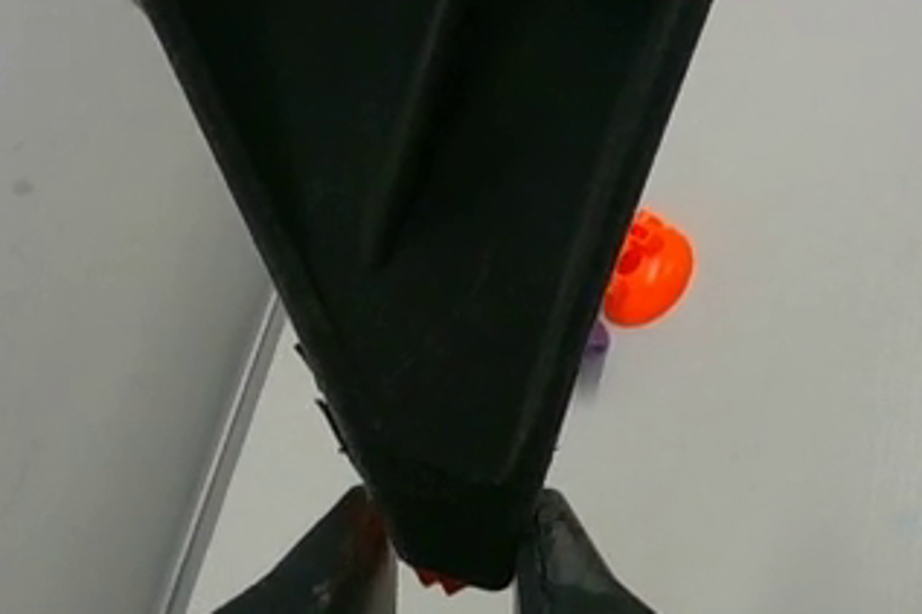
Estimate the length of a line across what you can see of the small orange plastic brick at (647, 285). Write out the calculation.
Physical size ≈ 4.5 cm
Edges: (633, 325), (671, 224)
Apparent size = √((671 − 633)² + (325 − 224)²) = 108 px
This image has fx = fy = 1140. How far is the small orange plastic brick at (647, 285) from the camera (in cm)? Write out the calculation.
Distance from the camera = focal length × physical size ÷ apparent size = 1140 × 4.5 ÷ 108 = 47.5 cm
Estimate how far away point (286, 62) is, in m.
0.111
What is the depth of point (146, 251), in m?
0.658
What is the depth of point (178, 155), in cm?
67.7
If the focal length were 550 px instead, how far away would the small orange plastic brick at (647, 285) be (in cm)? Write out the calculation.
Distance from the camera = focal length × physical size ÷ apparent size = 550 × 4.5 ÷ 108 = 22.9 cm
